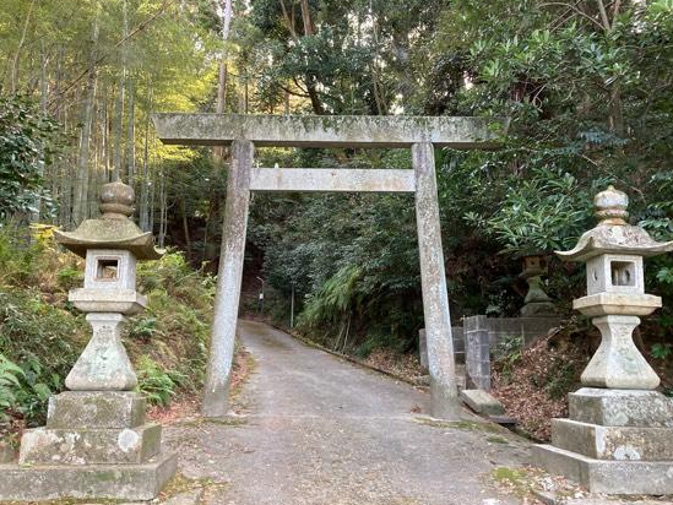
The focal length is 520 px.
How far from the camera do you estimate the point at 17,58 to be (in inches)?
296

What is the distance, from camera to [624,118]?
5324mm

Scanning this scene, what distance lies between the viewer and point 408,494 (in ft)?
12.5

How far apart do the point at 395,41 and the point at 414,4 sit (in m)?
1.06

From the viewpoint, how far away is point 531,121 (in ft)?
18.6

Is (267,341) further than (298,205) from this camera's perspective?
No

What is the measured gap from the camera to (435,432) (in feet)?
17.6

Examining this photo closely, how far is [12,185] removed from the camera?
5.62m

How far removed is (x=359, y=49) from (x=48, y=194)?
26.8 ft

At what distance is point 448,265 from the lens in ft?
31.3

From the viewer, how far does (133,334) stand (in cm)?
688

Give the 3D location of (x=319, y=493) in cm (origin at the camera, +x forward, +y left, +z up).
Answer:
(380, 13, -178)

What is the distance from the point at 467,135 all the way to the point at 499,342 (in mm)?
3360

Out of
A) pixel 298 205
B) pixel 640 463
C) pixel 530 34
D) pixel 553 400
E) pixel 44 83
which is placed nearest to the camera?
pixel 640 463

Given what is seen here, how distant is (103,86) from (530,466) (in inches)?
450

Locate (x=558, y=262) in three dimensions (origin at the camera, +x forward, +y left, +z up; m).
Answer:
(7.44, -3.18, -0.15)

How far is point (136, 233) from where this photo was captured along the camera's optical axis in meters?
3.95

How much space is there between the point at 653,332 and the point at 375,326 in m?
7.06

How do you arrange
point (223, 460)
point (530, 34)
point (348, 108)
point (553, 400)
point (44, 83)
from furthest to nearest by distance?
point (348, 108)
point (44, 83)
point (553, 400)
point (530, 34)
point (223, 460)

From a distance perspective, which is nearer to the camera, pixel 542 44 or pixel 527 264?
pixel 542 44

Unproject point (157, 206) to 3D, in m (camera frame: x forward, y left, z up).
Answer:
(20.58, 7.13, 1.83)

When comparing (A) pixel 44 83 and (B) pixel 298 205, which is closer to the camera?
(A) pixel 44 83

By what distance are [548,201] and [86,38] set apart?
7795mm
